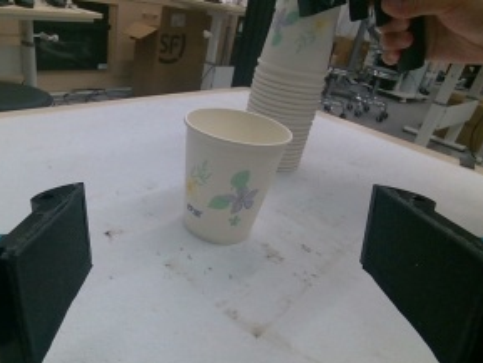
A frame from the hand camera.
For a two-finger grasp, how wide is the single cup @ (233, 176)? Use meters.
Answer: Approximately 0.058m.
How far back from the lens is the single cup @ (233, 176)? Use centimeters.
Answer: Approximately 22.9cm.
